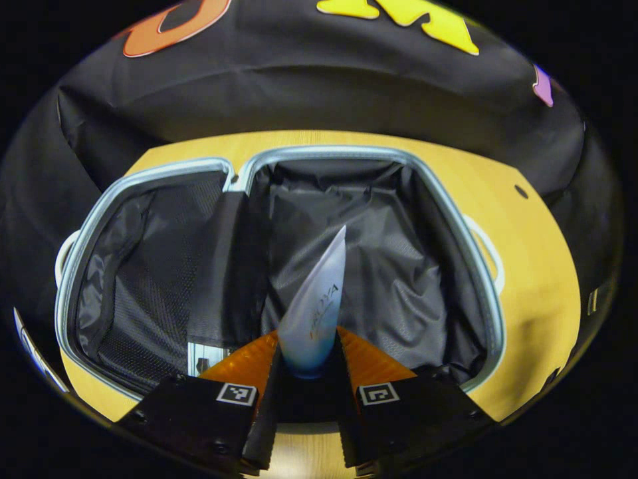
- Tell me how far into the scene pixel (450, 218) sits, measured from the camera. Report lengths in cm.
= 18.2
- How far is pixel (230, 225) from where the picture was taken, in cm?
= 16.4
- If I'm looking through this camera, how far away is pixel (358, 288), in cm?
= 20.7
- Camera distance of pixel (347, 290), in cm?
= 20.6
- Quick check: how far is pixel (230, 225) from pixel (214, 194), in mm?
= 79
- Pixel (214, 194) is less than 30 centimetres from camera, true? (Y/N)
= Y
